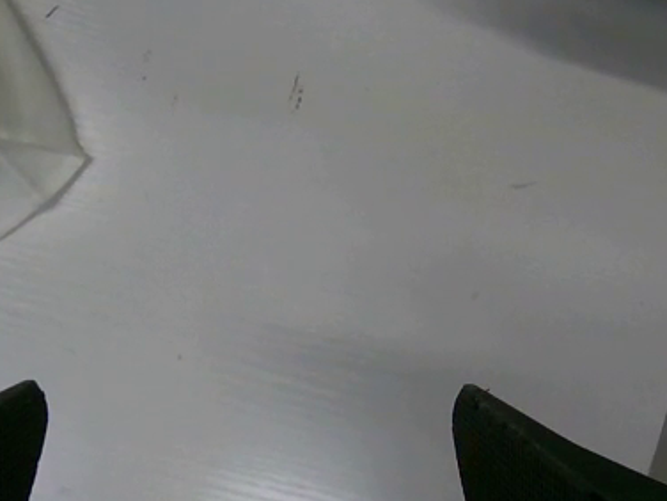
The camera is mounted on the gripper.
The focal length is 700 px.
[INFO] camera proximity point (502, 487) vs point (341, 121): Point (502, 487).
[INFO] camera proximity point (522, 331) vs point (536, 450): Point (536, 450).
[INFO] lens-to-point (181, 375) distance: 33.5 cm.
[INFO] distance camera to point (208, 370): 33.7 cm.
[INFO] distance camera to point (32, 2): 31.5 cm.
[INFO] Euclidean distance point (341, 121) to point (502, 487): 24.9 cm.
